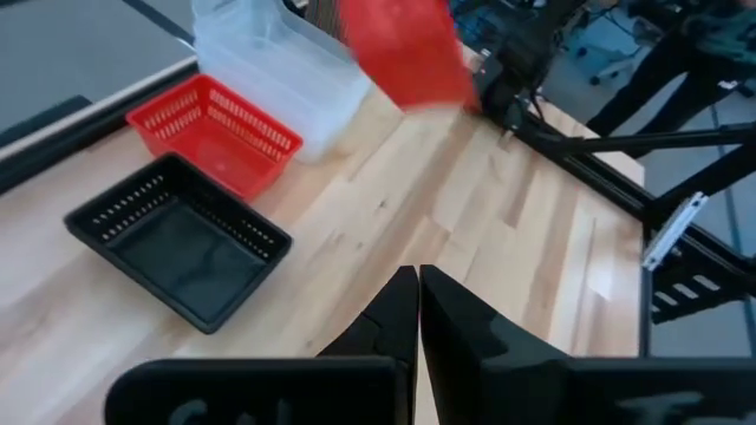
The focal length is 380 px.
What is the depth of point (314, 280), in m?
0.436
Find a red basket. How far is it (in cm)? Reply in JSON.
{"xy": [197, 122], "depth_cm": 48.9}
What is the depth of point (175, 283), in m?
0.374
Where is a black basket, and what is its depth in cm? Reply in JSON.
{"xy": [182, 236], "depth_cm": 40.0}
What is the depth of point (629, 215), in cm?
73.1
